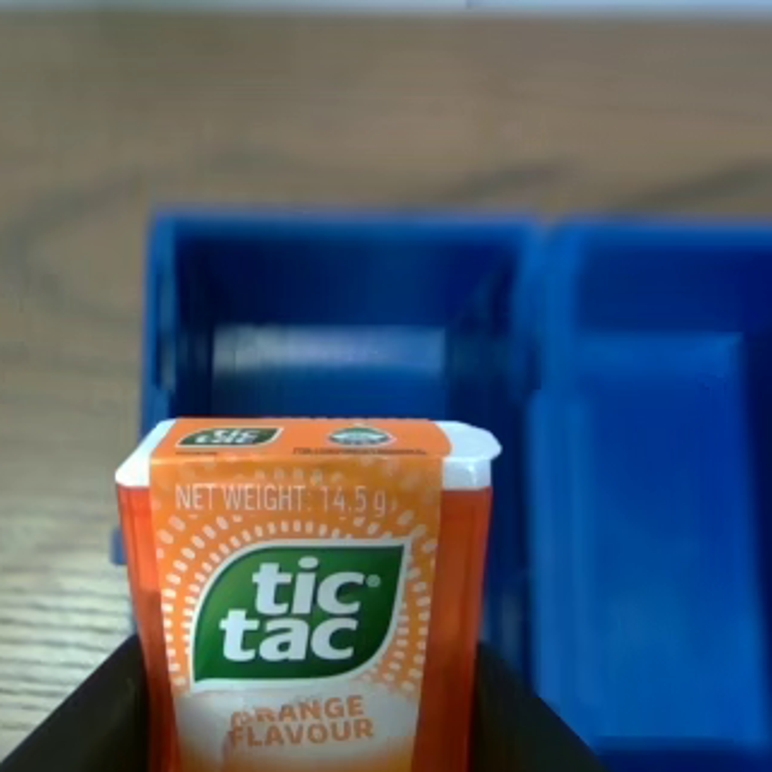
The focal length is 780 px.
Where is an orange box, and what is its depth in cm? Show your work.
Pixel: (301, 520)
Edge pixels: (140, 625), (477, 625)
Apparent span = 477 - 140 = 337 px
Actual span ≈ 3.3 cm
Distance = focal length · actual span / apparent span = 780 · 3.3 / 337 = 7.6 cm
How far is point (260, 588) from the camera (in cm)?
7.4
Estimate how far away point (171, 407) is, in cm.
19.3
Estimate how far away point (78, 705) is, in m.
0.078
